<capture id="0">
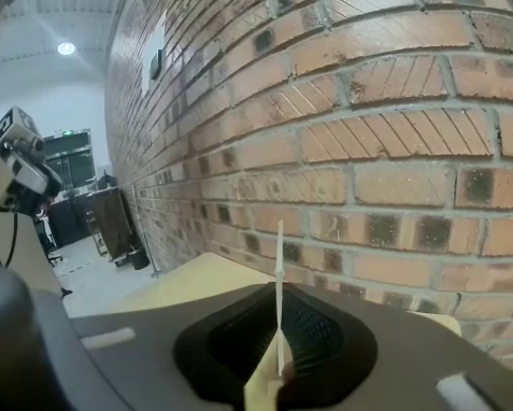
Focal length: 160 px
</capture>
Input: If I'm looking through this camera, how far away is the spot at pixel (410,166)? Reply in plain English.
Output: Looks like 13 centimetres.
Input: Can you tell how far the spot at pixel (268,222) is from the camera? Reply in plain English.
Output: Roughly 30 centimetres.
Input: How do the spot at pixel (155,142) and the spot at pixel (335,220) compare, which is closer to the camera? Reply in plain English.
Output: The closer one is the spot at pixel (335,220).
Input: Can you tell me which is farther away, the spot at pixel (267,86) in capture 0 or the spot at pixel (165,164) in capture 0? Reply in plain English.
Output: The spot at pixel (165,164) in capture 0 lies farther out.
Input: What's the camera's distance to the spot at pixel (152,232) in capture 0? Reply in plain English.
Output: The camera is 118 centimetres from the spot at pixel (152,232) in capture 0.
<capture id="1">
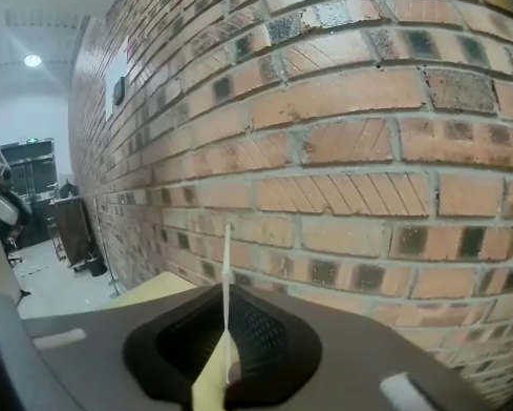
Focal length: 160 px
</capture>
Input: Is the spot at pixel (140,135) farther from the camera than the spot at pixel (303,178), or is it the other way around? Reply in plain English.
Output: The spot at pixel (140,135) is more distant.
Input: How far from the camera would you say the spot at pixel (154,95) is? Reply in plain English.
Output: About 31 centimetres.
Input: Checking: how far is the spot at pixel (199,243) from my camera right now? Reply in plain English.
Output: The camera is 34 centimetres from the spot at pixel (199,243).
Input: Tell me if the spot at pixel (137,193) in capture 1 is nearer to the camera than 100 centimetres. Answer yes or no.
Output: yes
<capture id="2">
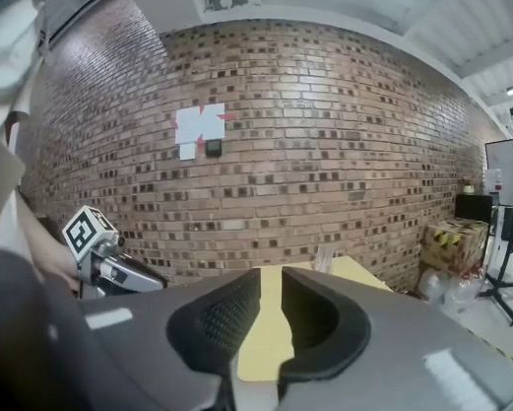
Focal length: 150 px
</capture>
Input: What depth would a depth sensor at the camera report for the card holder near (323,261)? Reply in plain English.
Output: Approximately 69 centimetres.
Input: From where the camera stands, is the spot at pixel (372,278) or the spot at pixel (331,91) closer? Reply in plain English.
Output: The spot at pixel (372,278) is nearer.
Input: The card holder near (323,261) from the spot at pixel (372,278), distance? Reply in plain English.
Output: Roughly 26 centimetres.
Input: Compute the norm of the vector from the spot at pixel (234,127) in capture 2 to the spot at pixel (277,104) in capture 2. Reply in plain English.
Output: Best guess: 28 centimetres.
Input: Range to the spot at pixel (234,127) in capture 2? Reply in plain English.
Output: It's about 76 centimetres away.
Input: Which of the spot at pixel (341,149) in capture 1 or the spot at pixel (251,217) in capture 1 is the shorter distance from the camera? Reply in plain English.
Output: Pretty sure it's the spot at pixel (341,149) in capture 1.
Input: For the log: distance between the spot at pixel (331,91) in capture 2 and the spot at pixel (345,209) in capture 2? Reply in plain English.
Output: 74 centimetres or so.
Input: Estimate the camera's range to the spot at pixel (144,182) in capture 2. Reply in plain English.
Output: Maybe 82 centimetres.
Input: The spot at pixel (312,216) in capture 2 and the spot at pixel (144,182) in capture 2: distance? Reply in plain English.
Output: About 104 centimetres.
